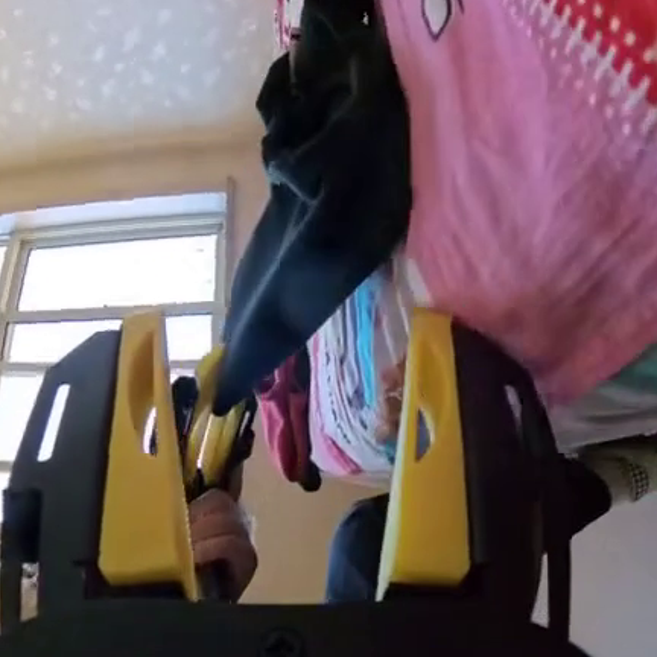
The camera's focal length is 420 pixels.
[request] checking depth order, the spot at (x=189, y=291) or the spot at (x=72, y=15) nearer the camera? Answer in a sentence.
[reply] The nearer to the camera, of the spot at (x=189, y=291) and the spot at (x=72, y=15), is the spot at (x=72, y=15).
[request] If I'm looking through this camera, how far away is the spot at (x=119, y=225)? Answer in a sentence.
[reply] The camera is separated from the spot at (x=119, y=225) by 2.17 m.
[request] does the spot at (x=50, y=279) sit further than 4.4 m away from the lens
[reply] No.
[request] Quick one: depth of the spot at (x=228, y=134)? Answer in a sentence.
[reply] Along the camera's viewing axis, the spot at (x=228, y=134) is 2.08 m out.
